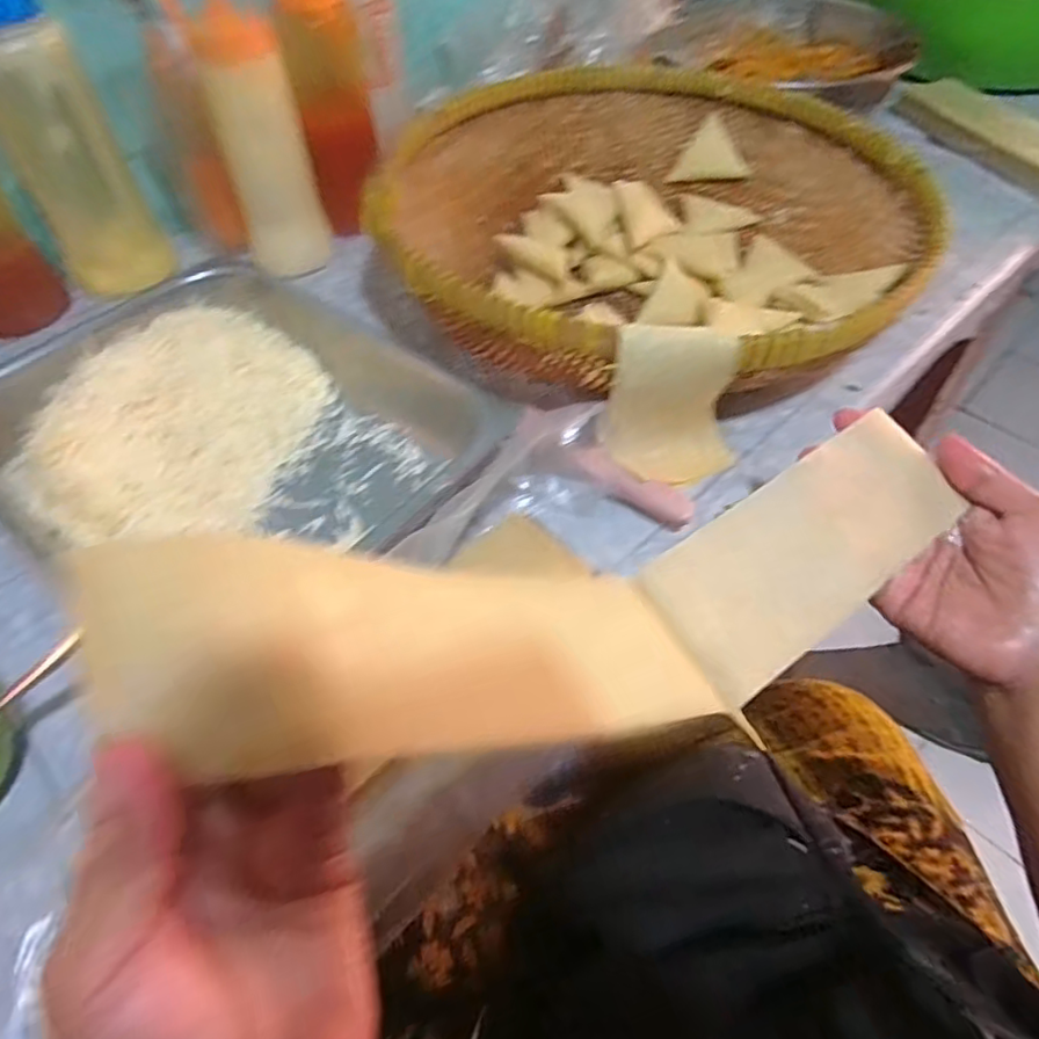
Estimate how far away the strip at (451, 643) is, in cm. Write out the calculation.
Edges: (79, 666), (966, 511)
True size ≈ 34.0 cm
Apparent size = √((966 - 79)² + (666 - 511)²) = 900 px
Focal length ≈ 680 px
Depth = focal length · true size / apparent size = 680 · 34.0 / 900 = 25.7 cm
